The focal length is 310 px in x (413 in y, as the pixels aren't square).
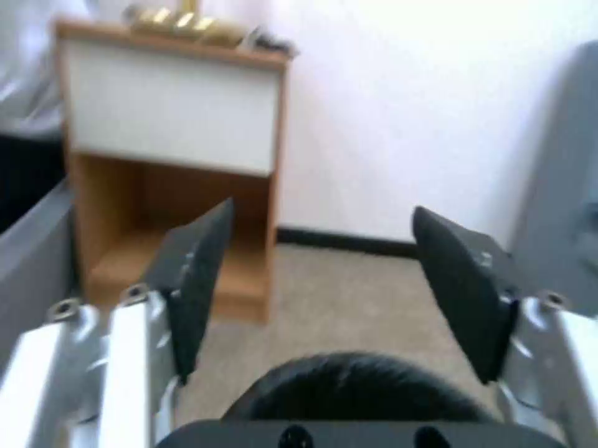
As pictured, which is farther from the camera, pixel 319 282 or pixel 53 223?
pixel 319 282

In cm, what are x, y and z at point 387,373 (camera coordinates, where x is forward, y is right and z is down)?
(28.2, 8.1, 10.4)

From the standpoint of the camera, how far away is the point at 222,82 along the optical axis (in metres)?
0.531

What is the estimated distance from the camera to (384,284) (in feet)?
2.956

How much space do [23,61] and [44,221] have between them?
20.4cm

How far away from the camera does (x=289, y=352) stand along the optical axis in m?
0.653

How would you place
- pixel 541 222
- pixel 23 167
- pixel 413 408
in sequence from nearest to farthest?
pixel 413 408, pixel 23 167, pixel 541 222

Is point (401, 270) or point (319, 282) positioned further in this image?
point (401, 270)

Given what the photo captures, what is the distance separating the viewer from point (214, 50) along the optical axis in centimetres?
51.4

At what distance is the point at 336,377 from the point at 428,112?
80.3 cm

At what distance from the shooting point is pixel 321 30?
2.713ft

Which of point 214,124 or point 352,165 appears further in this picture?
point 352,165

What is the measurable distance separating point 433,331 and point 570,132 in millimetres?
590

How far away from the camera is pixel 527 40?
0.864 m

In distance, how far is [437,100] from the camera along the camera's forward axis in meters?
0.898

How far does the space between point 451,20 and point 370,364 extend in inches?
33.10

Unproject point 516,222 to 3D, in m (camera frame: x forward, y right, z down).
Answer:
(1.029, 0.737, -0.002)

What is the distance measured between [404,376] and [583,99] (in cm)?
94.4

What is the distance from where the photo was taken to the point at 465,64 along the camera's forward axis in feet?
2.864

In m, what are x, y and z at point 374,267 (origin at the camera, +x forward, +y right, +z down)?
(0.958, 0.236, 0.105)

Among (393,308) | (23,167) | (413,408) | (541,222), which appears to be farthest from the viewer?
(541,222)

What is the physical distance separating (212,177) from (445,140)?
0.706 metres

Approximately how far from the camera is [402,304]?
0.841 metres
